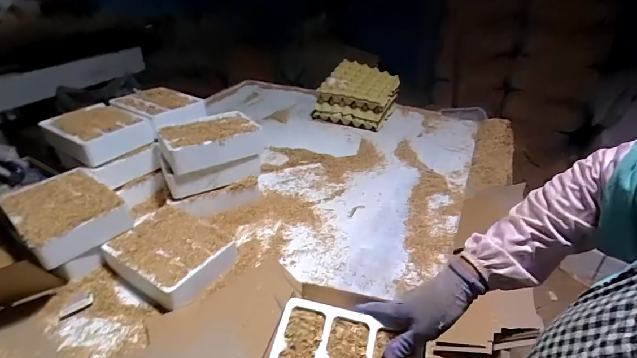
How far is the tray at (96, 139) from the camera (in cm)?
98.3
